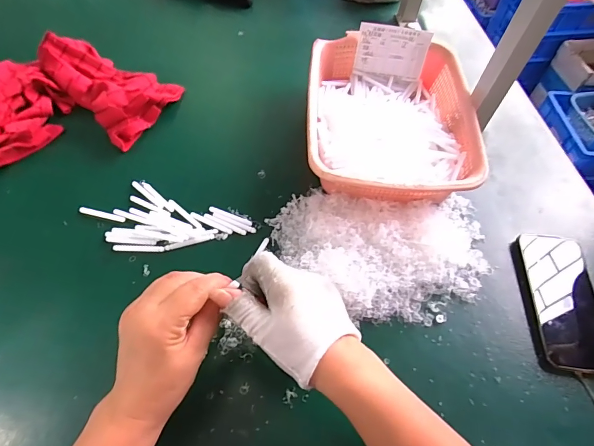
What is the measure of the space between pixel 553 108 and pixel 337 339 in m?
1.35

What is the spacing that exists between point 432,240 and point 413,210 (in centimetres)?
4.4

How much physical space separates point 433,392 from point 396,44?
1.589 feet

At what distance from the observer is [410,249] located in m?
0.44

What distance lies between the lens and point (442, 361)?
40.5 centimetres

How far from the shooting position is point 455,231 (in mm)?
474

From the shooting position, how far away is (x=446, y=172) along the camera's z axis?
0.48 m

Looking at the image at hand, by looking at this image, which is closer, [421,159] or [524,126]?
[421,159]

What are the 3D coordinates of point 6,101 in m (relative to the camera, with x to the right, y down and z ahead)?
(-0.395, -0.165, 0.520)

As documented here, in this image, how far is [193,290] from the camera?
1.005 ft

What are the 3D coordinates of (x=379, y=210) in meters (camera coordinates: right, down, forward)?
(0.101, -0.015, 0.470)

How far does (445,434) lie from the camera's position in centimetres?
30.4

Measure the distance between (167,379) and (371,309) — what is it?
223mm

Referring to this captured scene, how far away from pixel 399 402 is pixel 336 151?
30.1 centimetres

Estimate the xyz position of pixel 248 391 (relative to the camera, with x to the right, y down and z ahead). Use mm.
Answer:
(-48, 167, 378)

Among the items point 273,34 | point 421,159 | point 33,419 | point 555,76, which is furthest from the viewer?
point 555,76

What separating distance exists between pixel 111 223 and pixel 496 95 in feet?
1.72

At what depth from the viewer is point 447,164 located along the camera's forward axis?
0.49 meters

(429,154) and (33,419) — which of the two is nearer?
(33,419)

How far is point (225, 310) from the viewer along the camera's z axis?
31.6 cm

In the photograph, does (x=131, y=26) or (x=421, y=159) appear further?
(x=131, y=26)

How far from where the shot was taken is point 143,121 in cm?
55.5

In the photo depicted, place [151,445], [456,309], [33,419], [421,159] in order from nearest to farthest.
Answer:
[151,445]
[33,419]
[456,309]
[421,159]
